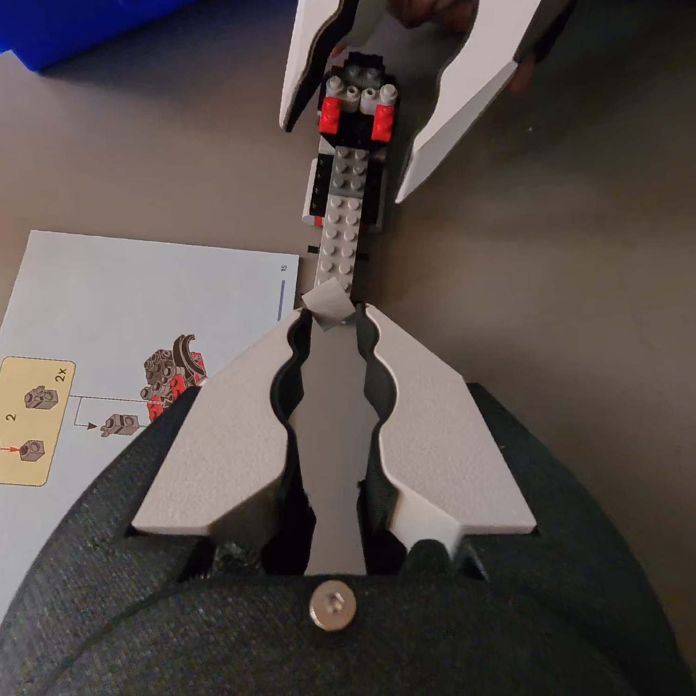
Input: Give me the range from the camera to the spot at pixel 112,1. Write numbers in words.
Output: seventeen centimetres
Input: what is distance of the spot at pixel 670,487 to the camera
Write numbers in words.
Output: seventeen centimetres
Input: Which is farther out, the spot at pixel 493,441 or the spot at pixel 405,99?
Output: the spot at pixel 405,99
Input: Camera-to-spot at pixel 505,455 range? Write numbers in words.
Output: eight centimetres
Input: In terms of depth, which comes first from the camera: the spot at pixel 541,521 or the spot at pixel 163,339?
Output: the spot at pixel 541,521
